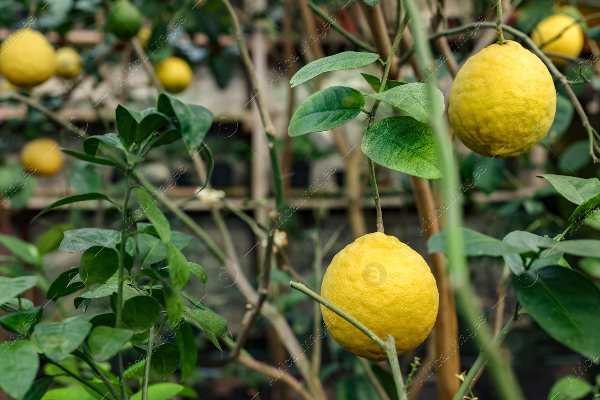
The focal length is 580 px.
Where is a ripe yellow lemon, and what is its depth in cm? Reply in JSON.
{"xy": [380, 295], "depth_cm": 41.0}
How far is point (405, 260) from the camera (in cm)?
42.2
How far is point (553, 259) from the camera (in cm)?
36.1
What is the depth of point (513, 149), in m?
0.463
